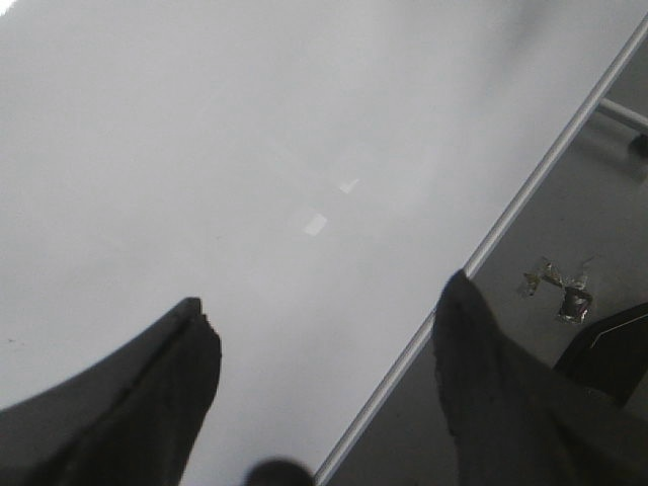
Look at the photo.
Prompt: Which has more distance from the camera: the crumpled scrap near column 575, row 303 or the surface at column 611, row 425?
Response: The crumpled scrap near column 575, row 303 is more distant.

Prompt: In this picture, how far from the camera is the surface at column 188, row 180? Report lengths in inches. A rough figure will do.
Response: 11 in.

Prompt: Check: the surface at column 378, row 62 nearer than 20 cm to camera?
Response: No.

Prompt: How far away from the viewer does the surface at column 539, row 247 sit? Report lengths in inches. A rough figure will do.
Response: Estimated at 44 in.

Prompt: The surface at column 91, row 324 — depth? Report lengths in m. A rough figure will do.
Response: The surface at column 91, row 324 sits about 0.27 m away.

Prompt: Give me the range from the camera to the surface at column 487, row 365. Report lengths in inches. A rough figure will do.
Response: That's 4 in.

